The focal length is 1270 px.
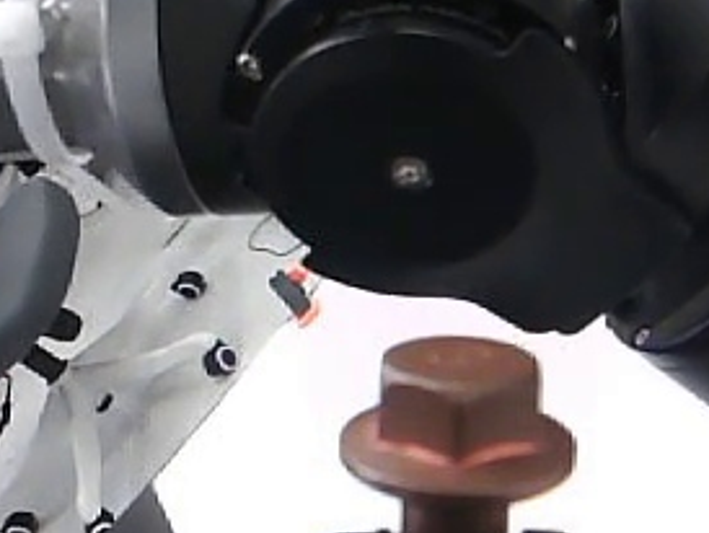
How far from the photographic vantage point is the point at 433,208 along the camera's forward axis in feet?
0.628

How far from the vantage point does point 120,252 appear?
9.655ft

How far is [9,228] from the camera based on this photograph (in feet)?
7.662

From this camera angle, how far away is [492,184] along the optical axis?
7.35 inches

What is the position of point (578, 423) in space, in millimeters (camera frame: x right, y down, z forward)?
(88, 62, 496)

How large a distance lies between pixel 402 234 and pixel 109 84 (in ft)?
0.168

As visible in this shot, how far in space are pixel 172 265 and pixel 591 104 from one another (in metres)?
2.541

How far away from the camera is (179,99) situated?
19.7cm

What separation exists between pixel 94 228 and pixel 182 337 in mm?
843

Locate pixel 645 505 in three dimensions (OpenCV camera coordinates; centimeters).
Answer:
(10.3, 8.5, 44.5)

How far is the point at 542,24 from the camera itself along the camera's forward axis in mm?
176

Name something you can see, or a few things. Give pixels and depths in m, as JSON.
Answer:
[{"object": "copper-coloured bolt", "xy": [456, 430], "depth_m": 0.101}]

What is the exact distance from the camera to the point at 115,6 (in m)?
0.195

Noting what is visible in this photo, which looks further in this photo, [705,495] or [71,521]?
[71,521]

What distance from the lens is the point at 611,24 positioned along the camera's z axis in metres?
0.194

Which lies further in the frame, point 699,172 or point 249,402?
point 249,402

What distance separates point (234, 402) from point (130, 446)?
5.437 ft

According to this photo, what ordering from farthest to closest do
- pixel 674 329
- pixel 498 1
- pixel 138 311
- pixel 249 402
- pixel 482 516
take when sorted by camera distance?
pixel 138 311, pixel 249 402, pixel 674 329, pixel 498 1, pixel 482 516
